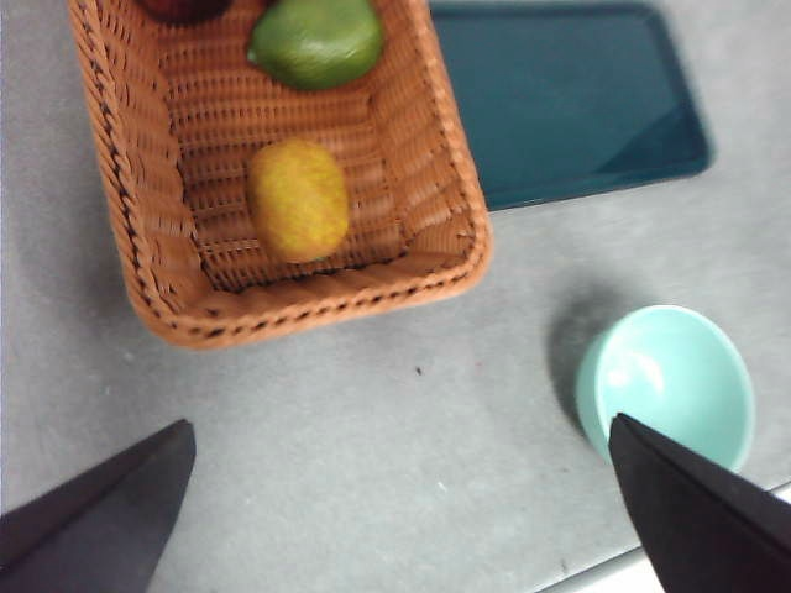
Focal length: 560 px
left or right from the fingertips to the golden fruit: left
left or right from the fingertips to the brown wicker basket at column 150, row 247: left
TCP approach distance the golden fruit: 0.199 m
